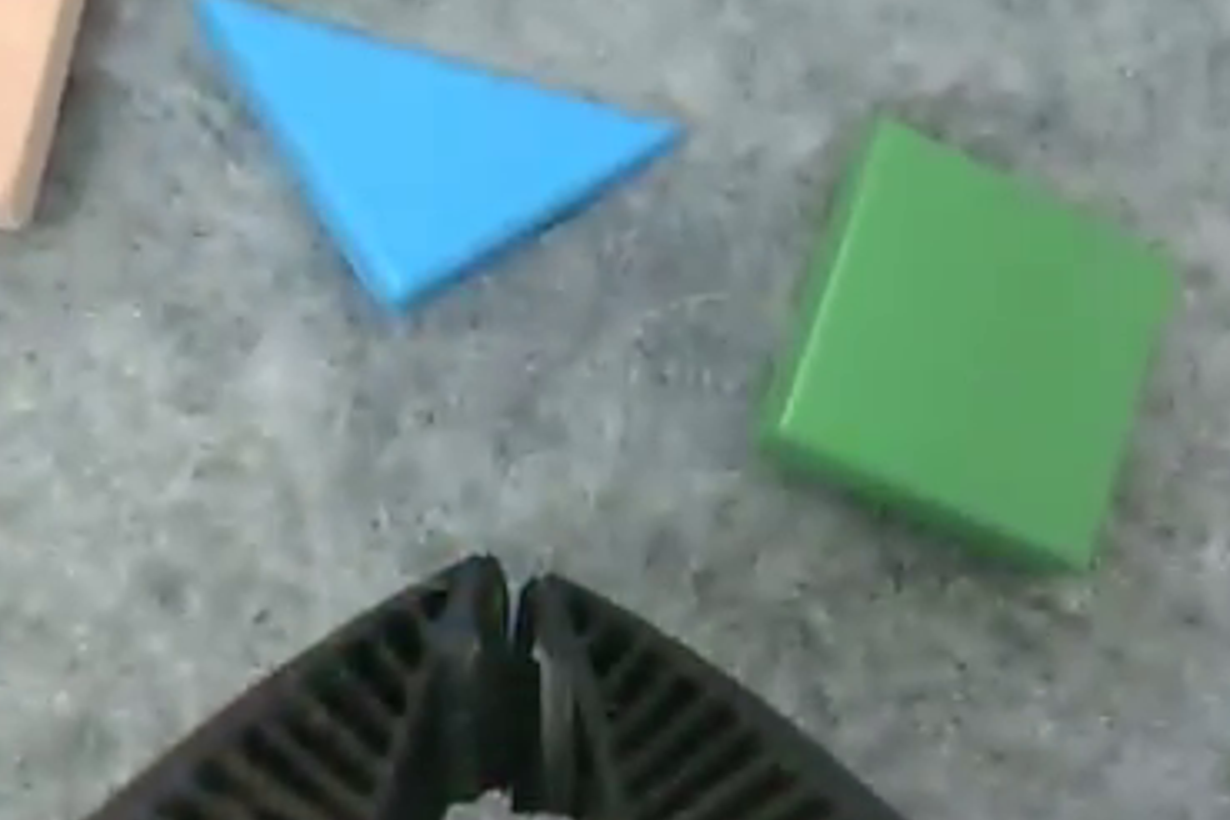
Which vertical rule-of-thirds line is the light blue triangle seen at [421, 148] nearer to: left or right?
Left.
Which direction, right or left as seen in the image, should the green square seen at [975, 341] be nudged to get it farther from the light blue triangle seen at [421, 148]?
Right.
